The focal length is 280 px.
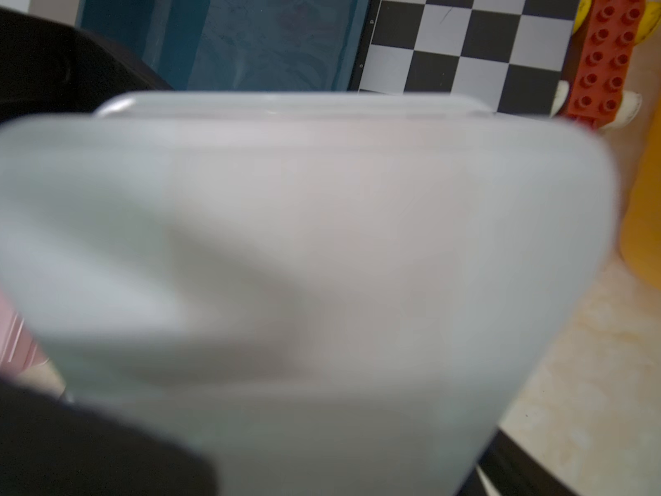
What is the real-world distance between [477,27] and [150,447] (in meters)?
0.30

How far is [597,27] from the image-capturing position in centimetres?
22.8

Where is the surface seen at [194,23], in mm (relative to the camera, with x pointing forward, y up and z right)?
(276, 227, -148)

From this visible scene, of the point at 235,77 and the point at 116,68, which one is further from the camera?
the point at 235,77

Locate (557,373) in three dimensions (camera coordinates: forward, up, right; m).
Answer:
(0.261, -0.098, 0.188)

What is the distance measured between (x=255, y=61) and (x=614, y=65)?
293 mm

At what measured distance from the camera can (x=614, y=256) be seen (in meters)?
0.26

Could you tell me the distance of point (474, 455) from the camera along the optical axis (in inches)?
2.43

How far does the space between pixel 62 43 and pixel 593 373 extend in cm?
37.3

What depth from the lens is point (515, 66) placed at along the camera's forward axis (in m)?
0.23

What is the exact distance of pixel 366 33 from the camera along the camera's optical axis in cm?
23.3

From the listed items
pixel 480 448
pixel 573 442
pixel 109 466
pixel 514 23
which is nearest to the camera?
pixel 109 466

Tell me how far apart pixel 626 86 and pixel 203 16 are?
383 millimetres

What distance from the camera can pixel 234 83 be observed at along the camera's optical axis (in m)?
0.27

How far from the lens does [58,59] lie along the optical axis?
6.2 centimetres

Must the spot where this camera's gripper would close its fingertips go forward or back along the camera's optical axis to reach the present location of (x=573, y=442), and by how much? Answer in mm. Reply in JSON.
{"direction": "forward", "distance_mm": 164}

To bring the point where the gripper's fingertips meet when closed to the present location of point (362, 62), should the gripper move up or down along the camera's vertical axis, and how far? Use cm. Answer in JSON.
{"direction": "up", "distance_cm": 19.4}

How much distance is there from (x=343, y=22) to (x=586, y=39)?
0.19 meters

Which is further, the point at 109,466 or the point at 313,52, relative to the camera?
the point at 313,52

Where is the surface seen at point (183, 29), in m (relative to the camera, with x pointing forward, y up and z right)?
(0.277, 0.222, -0.160)

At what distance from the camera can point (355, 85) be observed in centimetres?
23.4

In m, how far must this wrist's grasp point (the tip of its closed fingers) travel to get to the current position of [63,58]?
0.12

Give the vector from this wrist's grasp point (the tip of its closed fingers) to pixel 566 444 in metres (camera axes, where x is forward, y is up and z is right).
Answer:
(0.164, -0.104, 0.204)

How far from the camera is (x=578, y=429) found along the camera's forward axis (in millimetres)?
260

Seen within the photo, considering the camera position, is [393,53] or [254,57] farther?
[254,57]

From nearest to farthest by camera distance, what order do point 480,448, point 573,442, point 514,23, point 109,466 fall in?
point 109,466
point 480,448
point 514,23
point 573,442

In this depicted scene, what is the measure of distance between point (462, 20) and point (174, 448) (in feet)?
0.99
